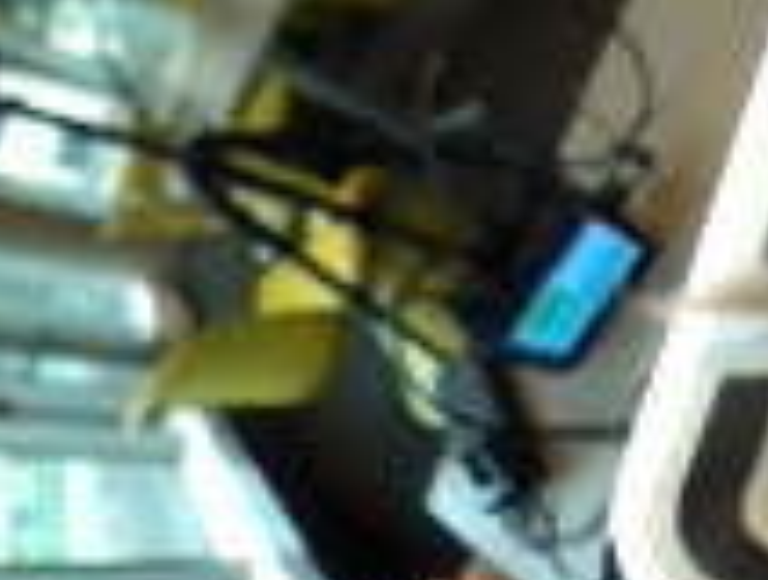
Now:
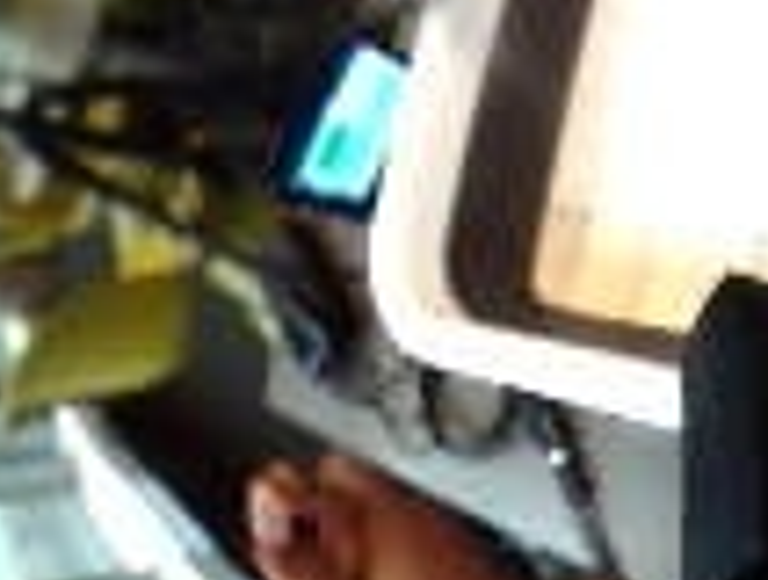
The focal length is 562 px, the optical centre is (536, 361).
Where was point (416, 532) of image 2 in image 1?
out of view
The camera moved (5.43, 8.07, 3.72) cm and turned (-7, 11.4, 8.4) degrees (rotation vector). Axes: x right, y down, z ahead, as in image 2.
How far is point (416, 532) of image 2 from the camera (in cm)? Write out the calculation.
Match in image 1: out of view, so can't triangulate
Depth ≈ 63.8 cm
